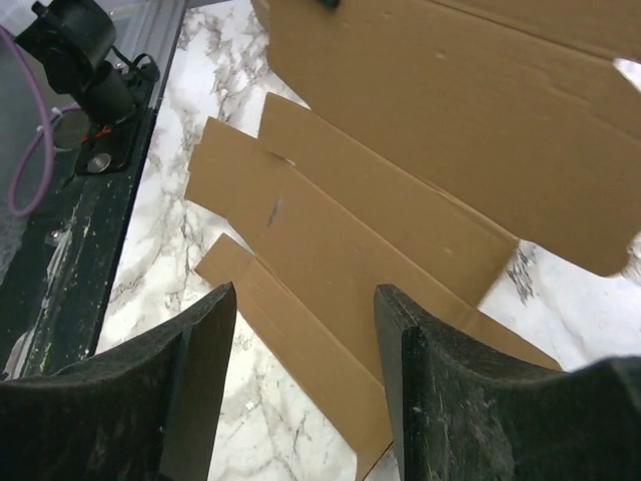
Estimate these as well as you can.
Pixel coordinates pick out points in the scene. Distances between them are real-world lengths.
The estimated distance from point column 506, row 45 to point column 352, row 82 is 100 mm.
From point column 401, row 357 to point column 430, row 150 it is 153 mm.
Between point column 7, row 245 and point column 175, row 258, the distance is 216 mm.
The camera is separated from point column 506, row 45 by 171 mm.
